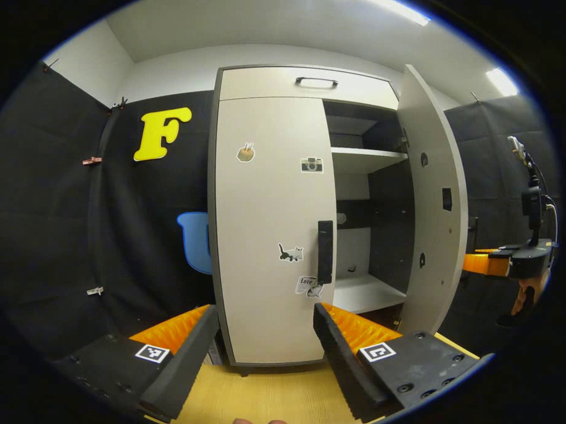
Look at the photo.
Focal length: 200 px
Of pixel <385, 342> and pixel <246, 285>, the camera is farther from pixel <246, 285>.
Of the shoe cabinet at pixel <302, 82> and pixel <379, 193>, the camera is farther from pixel <379, 193>.
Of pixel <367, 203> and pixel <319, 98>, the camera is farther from pixel <367, 203>.
